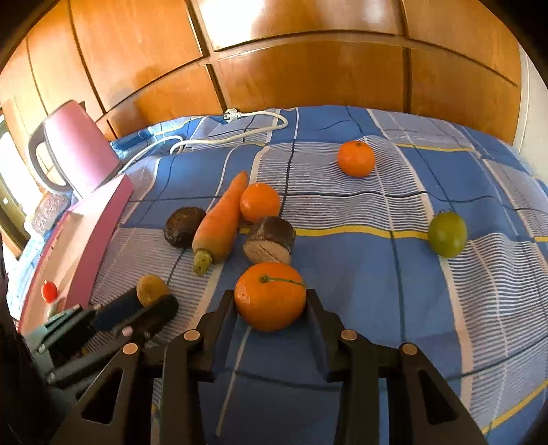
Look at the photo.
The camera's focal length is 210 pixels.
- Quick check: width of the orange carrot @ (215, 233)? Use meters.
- Approximately 0.028 m.
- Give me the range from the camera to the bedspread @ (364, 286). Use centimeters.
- Approximately 12.1 cm.
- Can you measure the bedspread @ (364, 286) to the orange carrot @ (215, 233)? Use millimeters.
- Approximately 108 mm.
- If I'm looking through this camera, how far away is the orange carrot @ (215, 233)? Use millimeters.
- Approximately 149 mm.
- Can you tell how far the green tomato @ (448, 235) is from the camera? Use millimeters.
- Approximately 104 mm.
